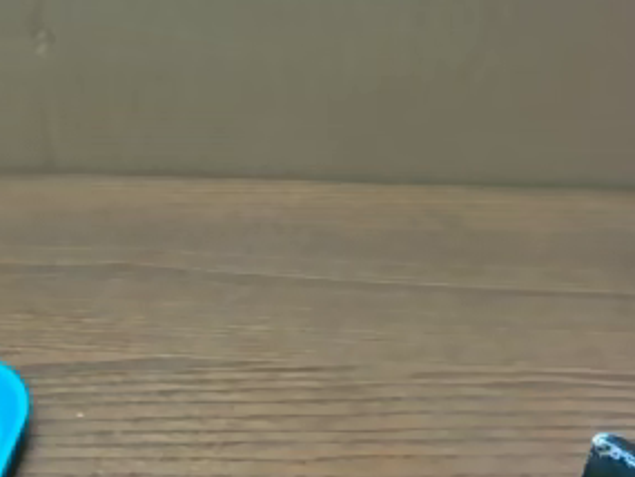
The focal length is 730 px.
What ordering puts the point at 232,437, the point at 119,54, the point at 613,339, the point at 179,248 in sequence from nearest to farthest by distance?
1. the point at 232,437
2. the point at 613,339
3. the point at 179,248
4. the point at 119,54

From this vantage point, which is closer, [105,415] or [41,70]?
[105,415]

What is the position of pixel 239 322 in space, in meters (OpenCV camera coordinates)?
(-0.048, 0.051, 0.441)

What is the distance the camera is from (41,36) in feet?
1.828

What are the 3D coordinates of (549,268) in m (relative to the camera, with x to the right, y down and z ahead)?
(0.158, 0.020, 0.523)

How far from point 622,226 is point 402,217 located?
0.170 meters

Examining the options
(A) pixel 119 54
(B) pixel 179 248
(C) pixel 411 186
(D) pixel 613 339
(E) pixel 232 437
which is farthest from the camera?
(C) pixel 411 186

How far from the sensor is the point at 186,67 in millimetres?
578

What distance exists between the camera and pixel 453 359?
42.4 cm

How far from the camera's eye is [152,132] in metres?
0.606

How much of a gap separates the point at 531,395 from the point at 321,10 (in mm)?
324

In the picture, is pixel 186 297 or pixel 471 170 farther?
pixel 471 170

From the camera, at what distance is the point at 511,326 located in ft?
1.504

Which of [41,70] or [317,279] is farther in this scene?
[41,70]

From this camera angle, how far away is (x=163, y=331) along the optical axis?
1.405ft

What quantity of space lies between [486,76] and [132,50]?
0.940ft

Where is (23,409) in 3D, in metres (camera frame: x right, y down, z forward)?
(-0.142, 0.082, 0.337)

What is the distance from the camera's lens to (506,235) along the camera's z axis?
0.564m

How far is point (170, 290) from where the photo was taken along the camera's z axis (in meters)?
0.466

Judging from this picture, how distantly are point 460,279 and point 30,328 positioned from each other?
0.920 feet

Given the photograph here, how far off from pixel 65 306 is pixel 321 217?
0.216 metres

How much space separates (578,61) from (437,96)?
11.0cm

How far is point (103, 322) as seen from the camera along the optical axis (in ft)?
1.412
